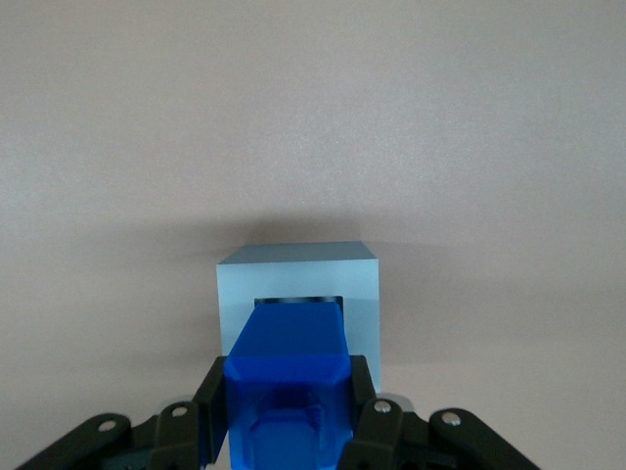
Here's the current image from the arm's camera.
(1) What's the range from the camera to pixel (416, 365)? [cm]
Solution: Looks like 29.9 cm.
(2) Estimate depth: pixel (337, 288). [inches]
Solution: Its depth is about 8.3 in.
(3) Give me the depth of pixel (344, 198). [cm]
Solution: 28.3 cm from the camera.
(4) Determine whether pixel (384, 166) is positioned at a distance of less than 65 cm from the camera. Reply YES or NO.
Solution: YES
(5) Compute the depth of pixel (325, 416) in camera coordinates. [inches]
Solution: Maybe 5.0 in.
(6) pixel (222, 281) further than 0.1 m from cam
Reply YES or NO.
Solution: YES
